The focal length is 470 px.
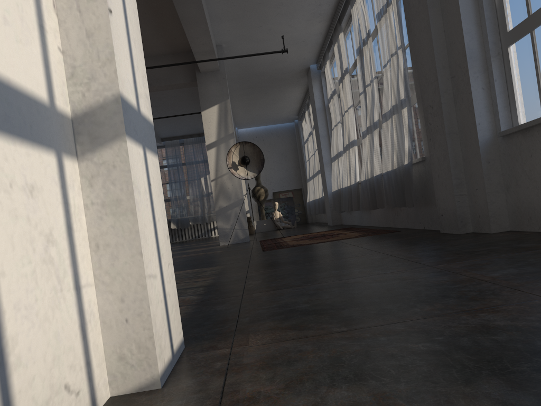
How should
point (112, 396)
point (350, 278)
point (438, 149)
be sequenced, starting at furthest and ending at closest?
point (438, 149) > point (350, 278) > point (112, 396)

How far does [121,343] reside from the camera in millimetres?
1251

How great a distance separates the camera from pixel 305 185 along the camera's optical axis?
1802 cm

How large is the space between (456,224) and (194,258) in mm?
3517

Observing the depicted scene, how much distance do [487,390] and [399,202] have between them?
5021 mm

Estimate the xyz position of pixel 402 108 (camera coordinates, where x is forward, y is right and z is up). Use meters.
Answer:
(5.67, 1.36, 1.27)

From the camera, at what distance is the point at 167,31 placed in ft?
27.5

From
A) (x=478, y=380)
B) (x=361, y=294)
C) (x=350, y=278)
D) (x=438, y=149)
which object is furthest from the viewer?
(x=438, y=149)

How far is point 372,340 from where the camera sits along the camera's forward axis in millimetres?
1422

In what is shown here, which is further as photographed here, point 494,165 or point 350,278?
point 494,165

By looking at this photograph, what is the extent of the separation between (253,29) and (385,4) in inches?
134

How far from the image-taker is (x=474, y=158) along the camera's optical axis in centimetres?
425

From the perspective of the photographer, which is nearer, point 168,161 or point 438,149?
point 438,149

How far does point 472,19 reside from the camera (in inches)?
163

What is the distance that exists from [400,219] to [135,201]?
19.1 feet

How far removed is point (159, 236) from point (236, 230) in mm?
7859

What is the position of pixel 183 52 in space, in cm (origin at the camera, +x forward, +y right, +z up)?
(947, -218, 325)

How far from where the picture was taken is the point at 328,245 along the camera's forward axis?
5391 mm

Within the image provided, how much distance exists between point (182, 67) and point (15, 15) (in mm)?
8963

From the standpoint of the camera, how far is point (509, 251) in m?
2.88

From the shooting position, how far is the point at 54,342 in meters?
0.98

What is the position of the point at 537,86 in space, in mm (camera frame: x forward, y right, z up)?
(3674, 1936, 995)

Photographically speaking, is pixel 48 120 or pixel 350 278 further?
pixel 350 278
